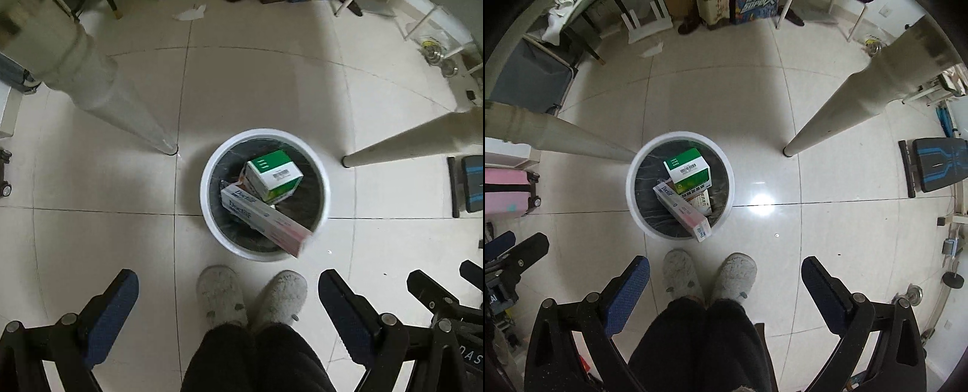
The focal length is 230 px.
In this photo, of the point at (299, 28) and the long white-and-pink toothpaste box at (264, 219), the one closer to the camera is the long white-and-pink toothpaste box at (264, 219).
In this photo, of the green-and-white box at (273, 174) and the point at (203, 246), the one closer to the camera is the green-and-white box at (273, 174).
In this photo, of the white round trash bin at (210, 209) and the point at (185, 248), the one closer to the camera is the white round trash bin at (210, 209).
